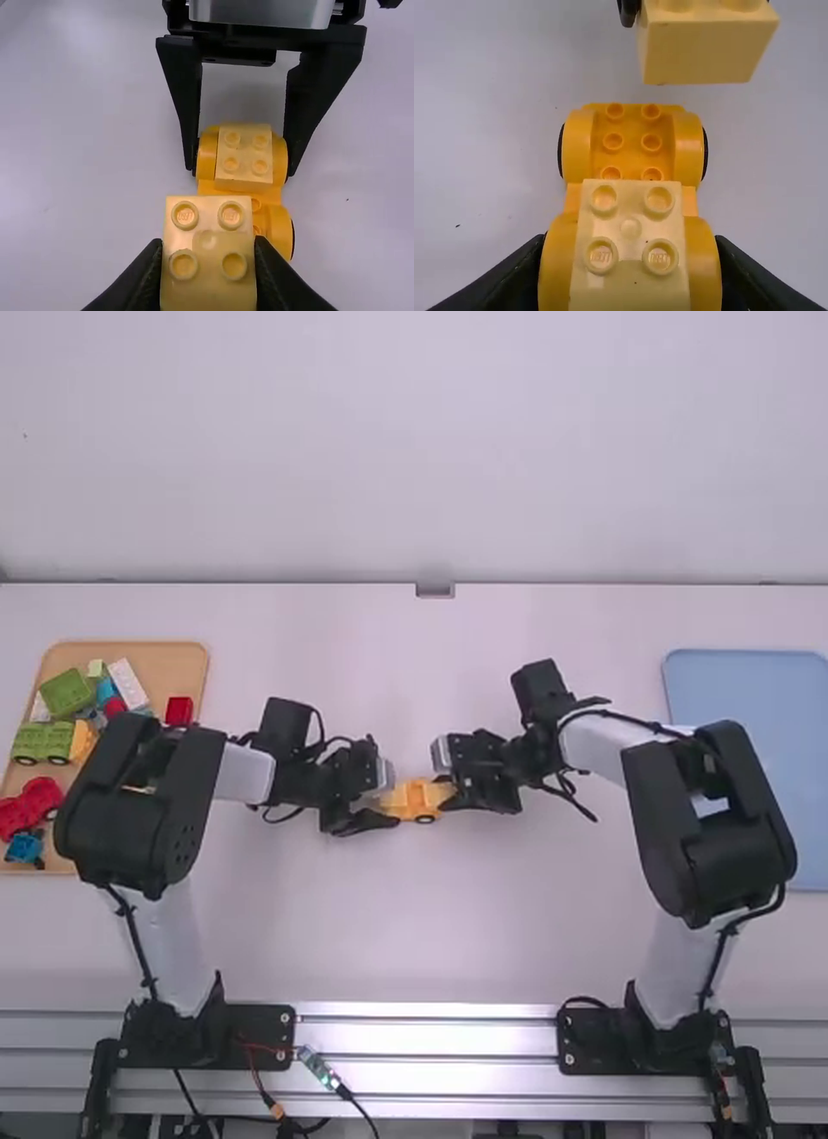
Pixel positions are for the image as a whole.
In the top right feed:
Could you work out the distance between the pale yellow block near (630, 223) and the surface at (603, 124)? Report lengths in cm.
Around 5.0 cm
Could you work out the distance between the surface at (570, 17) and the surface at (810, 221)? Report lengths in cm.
Around 19.6 cm
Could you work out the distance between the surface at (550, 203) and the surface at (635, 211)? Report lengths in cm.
Around 5.7 cm
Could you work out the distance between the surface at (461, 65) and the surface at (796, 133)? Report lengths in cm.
Around 20.6 cm
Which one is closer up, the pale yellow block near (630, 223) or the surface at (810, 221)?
The pale yellow block near (630, 223)
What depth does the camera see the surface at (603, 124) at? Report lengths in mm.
Around 110 mm
